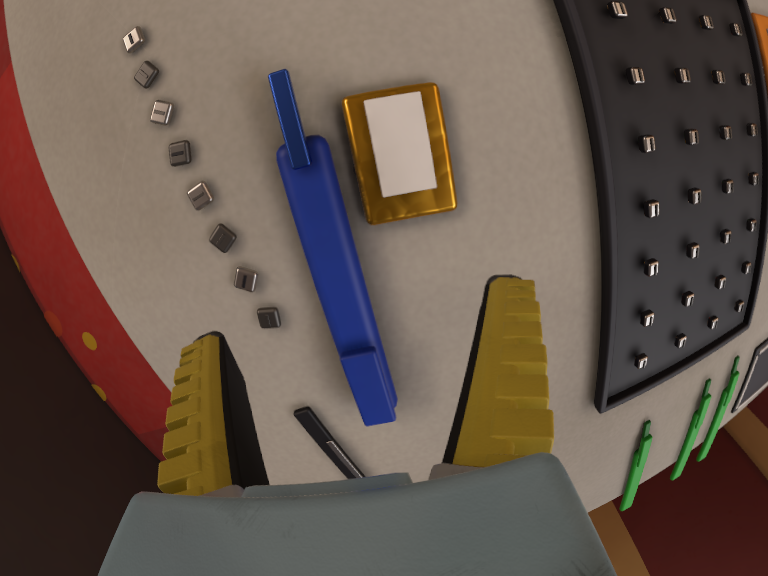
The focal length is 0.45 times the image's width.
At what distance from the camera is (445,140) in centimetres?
16.2

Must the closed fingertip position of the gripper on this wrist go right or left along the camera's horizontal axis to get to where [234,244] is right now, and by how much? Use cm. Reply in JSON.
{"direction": "left", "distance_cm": 7.5}

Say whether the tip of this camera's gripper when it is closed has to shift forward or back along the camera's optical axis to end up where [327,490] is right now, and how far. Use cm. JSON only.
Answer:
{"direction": "back", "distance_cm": 8.7}

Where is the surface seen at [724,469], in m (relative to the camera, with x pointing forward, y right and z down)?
(0.822, 1.478, 0.788)

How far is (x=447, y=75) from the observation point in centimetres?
15.5

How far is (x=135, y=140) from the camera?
15.5 centimetres

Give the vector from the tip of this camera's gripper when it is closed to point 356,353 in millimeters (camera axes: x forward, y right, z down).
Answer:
(56, -4, 18)

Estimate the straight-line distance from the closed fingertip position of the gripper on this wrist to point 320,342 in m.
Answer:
0.08

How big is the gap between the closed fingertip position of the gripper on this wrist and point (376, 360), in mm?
62

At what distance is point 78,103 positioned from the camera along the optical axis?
0.455 ft

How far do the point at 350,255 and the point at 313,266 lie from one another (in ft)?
0.07

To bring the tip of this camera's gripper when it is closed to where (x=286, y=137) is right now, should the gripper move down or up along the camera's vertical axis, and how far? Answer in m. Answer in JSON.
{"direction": "up", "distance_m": 0.089}

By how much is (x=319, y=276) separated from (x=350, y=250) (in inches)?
0.86

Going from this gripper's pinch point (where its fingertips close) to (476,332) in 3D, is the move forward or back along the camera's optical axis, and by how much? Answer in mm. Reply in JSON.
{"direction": "back", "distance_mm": 38}

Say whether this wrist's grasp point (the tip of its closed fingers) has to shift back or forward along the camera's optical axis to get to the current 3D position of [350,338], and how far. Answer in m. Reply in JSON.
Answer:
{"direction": "forward", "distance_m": 0.059}

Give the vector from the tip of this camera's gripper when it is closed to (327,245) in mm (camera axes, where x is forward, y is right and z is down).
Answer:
(36, -17, -41)

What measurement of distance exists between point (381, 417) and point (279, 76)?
0.669ft

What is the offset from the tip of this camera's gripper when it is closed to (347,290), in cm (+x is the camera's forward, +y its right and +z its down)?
(4.7, -0.8, -1.8)

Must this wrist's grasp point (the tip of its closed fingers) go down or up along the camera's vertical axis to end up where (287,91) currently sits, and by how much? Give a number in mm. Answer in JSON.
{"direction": "up", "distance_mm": 110}

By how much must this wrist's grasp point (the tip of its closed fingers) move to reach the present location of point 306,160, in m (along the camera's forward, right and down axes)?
(0.013, -0.025, -0.079)
